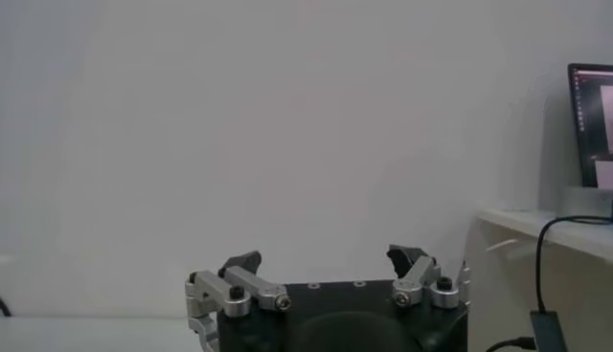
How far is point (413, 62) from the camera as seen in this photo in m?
0.539

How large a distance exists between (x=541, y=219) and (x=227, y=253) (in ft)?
1.636

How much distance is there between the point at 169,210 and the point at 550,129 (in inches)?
26.93

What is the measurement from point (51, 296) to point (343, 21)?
2.271 ft

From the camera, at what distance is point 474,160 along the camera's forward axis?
1.828ft

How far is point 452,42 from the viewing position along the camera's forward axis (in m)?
0.538

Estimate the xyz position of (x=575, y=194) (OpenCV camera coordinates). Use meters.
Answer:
(0.380, 0.021, 0.452)

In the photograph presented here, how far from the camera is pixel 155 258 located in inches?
21.79

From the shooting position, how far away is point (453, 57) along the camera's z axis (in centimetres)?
54.0

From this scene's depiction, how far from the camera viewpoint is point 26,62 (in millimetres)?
518

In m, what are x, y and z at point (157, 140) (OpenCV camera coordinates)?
(-0.258, -0.067, 0.535)

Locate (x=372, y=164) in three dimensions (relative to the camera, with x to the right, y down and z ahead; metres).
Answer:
(0.108, -0.027, 0.551)

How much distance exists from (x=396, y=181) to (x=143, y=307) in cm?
50.0

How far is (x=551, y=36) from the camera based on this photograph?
0.545 metres

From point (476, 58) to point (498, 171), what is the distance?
20.0cm

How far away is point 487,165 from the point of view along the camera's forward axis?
55.9cm

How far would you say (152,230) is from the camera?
54.9cm

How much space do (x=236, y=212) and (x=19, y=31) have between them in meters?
0.457
